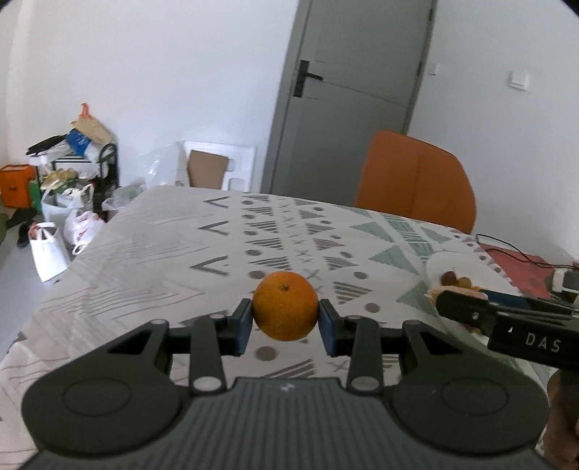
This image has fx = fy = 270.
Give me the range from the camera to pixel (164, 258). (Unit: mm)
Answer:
290 millimeters.
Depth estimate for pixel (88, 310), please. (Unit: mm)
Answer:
198 millimeters.
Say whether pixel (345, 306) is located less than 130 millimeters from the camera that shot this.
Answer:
No.
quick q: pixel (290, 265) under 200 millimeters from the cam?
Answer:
No.
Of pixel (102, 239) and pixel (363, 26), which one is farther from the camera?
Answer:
Pixel (363, 26).
